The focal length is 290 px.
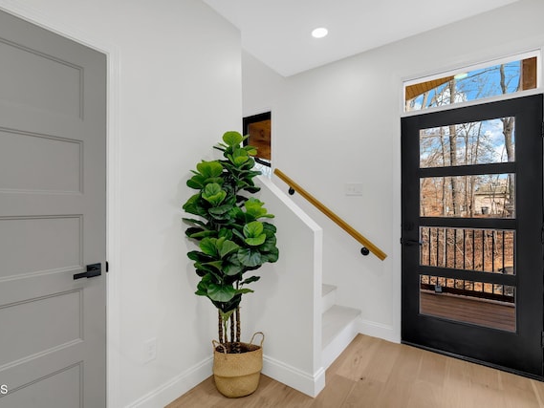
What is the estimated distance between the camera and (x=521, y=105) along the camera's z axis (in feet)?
6.98

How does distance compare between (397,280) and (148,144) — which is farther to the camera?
(397,280)

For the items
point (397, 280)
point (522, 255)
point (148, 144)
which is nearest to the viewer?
point (148, 144)

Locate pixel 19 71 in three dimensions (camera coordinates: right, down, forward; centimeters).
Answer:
(-108, -57, 120)

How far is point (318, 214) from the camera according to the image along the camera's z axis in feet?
10.2

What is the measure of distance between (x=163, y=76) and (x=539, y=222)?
8.89 ft

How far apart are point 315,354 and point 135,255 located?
129 cm

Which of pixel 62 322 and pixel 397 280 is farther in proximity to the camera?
pixel 397 280

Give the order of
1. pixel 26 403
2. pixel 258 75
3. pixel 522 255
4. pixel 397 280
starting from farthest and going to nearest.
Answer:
1. pixel 258 75
2. pixel 397 280
3. pixel 522 255
4. pixel 26 403

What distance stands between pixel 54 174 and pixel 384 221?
8.16 ft

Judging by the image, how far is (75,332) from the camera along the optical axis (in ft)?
4.53

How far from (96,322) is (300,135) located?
259 cm

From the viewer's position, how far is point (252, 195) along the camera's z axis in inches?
85.4

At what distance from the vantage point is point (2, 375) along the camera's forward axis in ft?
3.80

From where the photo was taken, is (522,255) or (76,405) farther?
(522,255)

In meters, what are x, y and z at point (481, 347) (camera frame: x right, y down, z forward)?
(1.61, 1.10, 2.28)

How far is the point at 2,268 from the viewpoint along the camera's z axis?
1.17 meters

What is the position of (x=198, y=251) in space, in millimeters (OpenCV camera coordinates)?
(-472, 305, 1827)

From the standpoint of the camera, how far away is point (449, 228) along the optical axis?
2415 millimetres

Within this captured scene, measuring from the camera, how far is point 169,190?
1.81 meters

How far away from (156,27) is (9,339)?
1.79 meters

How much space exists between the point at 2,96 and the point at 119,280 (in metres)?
0.98

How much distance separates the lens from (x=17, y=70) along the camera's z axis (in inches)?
47.0
